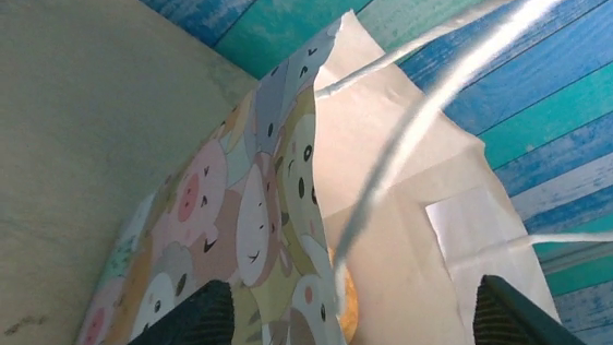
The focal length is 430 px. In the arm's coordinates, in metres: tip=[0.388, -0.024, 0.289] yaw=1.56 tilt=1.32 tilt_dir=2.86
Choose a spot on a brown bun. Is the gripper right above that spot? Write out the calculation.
Brown bun: pixel (350, 318)
Where the gripper would land: below the picture
Error right in the picture: about 0.125 m
Error up in the picture: about 0.062 m
Picture right, in the arm's axes = (cos(yaw), sin(yaw)) = (cos(1.56), sin(1.56)) = (0.011, 1.000)
Picture up, in the arm's axes = (-sin(yaw), cos(yaw)) = (-1.000, 0.011)
Move = error right * picture right + error up * picture up = 0.125 * (0.011, 1.000) + 0.062 * (-1.000, 0.011) = (-0.061, 0.126) m
Goal = tip + move = (0.388, -0.024) + (-0.061, 0.126) = (0.327, 0.102) m
Distance to move = sqrt((-0.061)^2 + 0.126^2) = 0.140 m
Lined up (within 0.02 m)? 0.140 >= 0.02, so no
